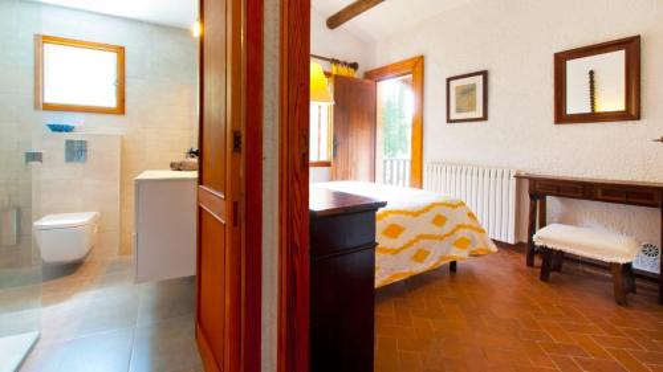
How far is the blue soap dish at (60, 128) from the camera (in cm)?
290.8
